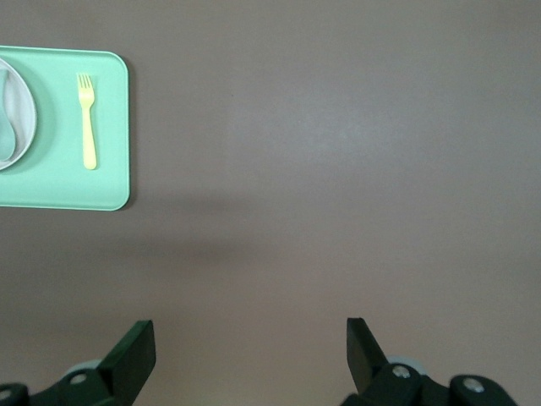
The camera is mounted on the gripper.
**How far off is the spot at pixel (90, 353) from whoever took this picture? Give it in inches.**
~24.2 inches

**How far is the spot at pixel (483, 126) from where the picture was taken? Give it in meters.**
~0.562 meters

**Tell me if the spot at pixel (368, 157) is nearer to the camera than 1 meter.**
yes

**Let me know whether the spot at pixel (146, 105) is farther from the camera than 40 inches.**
no

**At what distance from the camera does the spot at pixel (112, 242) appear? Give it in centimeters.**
~58.6 centimeters

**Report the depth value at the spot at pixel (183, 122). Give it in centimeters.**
~55.9 centimeters

